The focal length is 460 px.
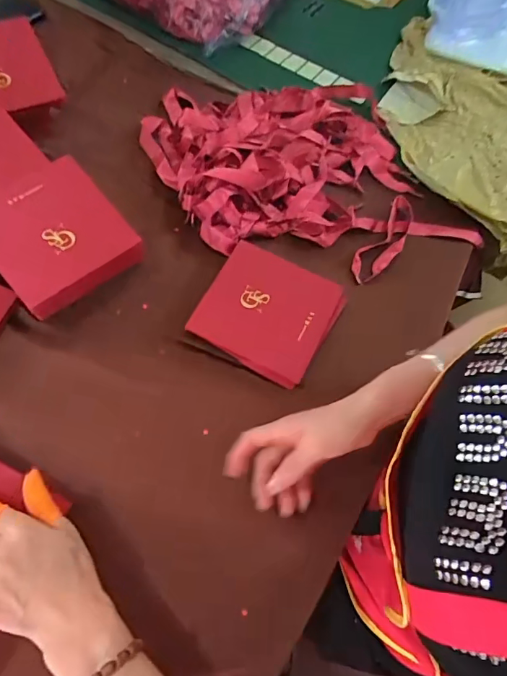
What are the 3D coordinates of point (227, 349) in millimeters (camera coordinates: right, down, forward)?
(-29, 15, 505)

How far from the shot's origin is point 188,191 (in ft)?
2.002

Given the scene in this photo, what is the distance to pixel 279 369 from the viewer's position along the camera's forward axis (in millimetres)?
498

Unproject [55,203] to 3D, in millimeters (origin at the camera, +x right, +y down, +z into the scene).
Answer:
(-219, -146, 514)

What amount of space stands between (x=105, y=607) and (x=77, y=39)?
826 millimetres

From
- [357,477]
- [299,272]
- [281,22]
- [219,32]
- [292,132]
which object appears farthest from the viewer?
[281,22]

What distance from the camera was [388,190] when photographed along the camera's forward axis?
673 millimetres

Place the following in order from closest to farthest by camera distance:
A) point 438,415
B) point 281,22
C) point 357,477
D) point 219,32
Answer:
1. point 438,415
2. point 357,477
3. point 219,32
4. point 281,22

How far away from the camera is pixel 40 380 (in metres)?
0.470

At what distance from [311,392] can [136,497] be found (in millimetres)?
213

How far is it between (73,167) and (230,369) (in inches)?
11.56

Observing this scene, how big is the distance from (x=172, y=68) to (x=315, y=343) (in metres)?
0.563

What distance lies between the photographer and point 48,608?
30.7 cm

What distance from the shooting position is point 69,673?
0.977 ft

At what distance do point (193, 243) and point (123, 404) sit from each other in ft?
0.753

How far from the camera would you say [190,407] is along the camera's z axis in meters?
0.487

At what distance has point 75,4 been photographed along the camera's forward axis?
2.642ft

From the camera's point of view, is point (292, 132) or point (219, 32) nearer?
point (292, 132)

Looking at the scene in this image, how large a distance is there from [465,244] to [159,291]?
1.384ft

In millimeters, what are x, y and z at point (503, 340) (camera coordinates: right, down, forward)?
(160, 3, 295)

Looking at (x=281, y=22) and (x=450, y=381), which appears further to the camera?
(x=281, y=22)

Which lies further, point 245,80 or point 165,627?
point 245,80

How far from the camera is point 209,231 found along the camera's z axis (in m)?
0.590
